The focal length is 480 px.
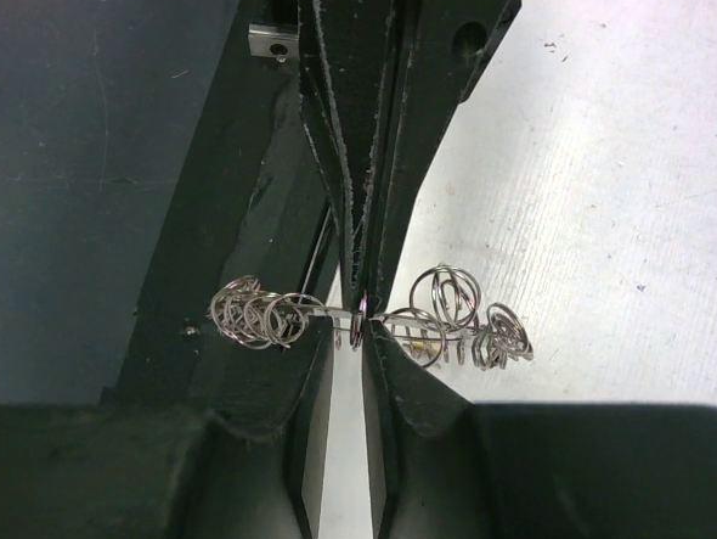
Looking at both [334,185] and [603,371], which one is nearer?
[334,185]

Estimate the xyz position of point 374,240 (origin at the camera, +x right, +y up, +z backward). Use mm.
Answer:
(5, 8, -133)

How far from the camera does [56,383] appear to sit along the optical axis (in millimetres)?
412

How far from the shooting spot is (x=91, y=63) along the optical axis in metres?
0.439

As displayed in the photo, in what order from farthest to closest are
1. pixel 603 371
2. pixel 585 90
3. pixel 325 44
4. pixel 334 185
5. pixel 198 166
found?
pixel 198 166
pixel 585 90
pixel 603 371
pixel 334 185
pixel 325 44

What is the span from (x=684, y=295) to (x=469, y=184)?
174mm

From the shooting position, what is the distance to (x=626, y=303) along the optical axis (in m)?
0.349

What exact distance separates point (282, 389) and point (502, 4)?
93mm

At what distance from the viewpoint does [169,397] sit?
394 millimetres

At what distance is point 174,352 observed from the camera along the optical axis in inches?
15.66

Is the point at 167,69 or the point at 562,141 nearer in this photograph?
the point at 562,141

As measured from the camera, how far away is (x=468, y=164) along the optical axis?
377mm

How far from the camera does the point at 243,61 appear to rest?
414mm

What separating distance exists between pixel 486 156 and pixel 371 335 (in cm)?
28.8

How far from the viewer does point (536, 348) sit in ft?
1.166

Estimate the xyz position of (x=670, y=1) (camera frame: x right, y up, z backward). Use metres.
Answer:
(0.240, 0.206, -0.366)

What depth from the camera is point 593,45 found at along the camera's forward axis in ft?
1.218

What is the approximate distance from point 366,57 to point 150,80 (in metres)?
0.389

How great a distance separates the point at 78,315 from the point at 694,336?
49.2cm

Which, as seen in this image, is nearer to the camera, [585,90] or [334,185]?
[334,185]

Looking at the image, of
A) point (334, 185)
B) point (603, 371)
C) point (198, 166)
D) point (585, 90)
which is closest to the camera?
point (334, 185)

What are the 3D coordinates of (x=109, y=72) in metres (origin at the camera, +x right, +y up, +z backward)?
(-0.228, 0.181, -0.435)

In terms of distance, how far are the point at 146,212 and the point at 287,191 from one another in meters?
0.128
